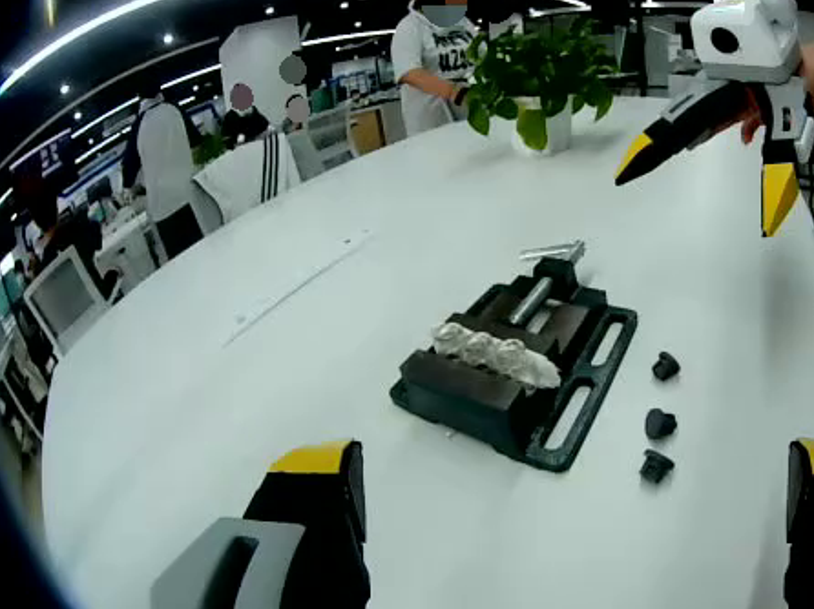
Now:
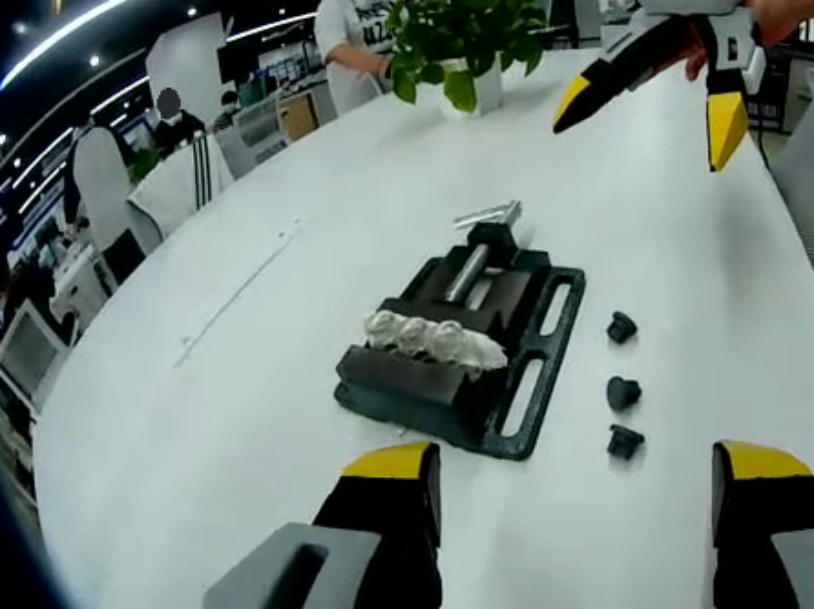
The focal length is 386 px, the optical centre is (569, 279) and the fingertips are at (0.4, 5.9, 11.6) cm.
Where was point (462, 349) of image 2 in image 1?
[522, 366]
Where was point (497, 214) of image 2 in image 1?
[561, 251]
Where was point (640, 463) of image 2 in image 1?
[668, 486]
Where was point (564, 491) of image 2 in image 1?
[598, 504]
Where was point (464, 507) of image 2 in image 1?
[505, 510]
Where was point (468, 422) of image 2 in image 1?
[516, 432]
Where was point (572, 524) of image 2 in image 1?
[599, 533]
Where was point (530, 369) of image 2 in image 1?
[578, 393]
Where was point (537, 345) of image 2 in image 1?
[587, 373]
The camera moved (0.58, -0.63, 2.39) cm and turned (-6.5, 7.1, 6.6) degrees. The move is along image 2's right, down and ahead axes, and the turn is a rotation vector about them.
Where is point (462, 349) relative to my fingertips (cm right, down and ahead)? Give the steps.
In image 1: (522, 366)
Lens distortion: too large to triangulate
Depth by eye ≈ 18.6 cm
Right of the camera ≈ -5.4 cm
Down from the camera ≈ 3.5 cm
From the fingertips = (right, down, depth) - fingertips = (-5.4, 3.5, 18.6) - (0.4, 5.9, 11.6) = (-5.8, -2.4, 7.0) cm
Between the fingers? no
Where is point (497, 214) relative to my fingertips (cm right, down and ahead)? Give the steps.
In image 1: (561, 251)
Lens distortion: too large to triangulate
Depth by eye ≈ 32.5 cm
Right of the camera ≈ -6.2 cm
Down from the camera ≈ -5.6 cm
From the fingertips = (right, down, depth) - fingertips = (-6.2, -5.6, 32.5) - (0.4, 5.9, 11.6) = (-6.6, -11.5, 20.9) cm
Between the fingers? no
